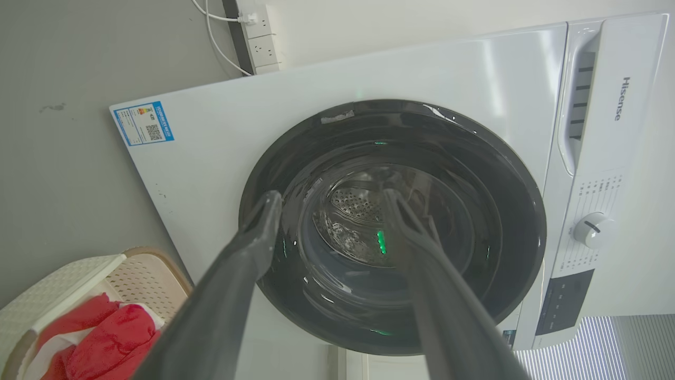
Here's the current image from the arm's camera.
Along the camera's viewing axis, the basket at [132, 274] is 42.8 cm out.
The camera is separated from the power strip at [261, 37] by 96.2 cm.
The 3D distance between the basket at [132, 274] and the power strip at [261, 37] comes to 88.1 cm.
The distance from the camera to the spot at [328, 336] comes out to 53.1 cm.
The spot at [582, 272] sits 46.2 cm from the camera.
